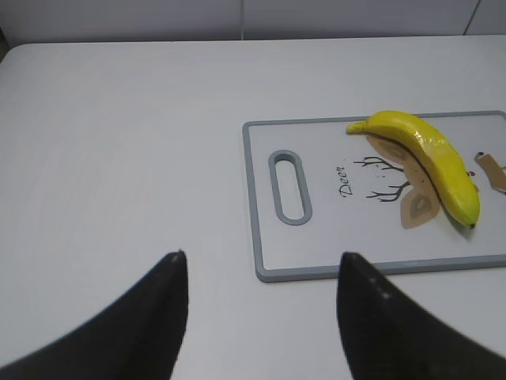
Right or left: which way to slide the gripper toward the board @ <345, 218>?
=> Confirmed: right.
How far is it, along the gripper's heading, from the fingertips to the board @ <345, 218>, in millimeters?
=> 273mm more.
